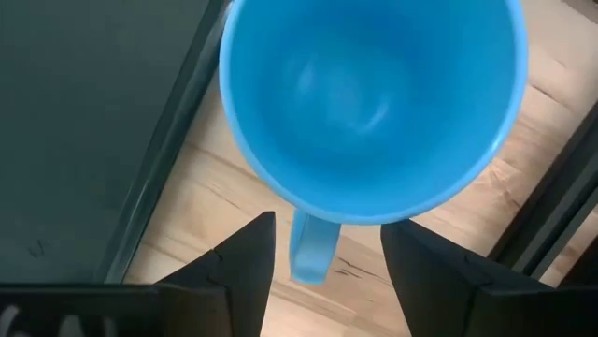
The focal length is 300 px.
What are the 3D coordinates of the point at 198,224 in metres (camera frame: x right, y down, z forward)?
(-0.062, 0.032, 0.184)

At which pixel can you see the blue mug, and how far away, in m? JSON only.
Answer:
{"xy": [374, 104], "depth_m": 0.143}

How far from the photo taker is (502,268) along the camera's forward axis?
0.065 m

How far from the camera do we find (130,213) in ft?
0.588

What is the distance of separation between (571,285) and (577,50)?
140 millimetres

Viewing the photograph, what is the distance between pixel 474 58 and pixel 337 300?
6.27 inches

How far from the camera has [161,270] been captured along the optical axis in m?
0.190

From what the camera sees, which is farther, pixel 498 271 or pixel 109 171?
pixel 109 171

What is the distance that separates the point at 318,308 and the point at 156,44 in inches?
7.23

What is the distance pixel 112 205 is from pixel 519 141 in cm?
24.3

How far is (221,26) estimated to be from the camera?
6.28 inches

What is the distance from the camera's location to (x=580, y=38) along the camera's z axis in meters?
0.165

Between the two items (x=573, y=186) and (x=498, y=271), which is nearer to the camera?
(x=498, y=271)

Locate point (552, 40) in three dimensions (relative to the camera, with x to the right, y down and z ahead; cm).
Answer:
(13.9, -7.1, 16.5)

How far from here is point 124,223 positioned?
180 millimetres

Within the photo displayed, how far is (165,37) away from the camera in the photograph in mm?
161

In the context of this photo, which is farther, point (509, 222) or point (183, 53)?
point (509, 222)

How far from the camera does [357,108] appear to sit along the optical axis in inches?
5.71
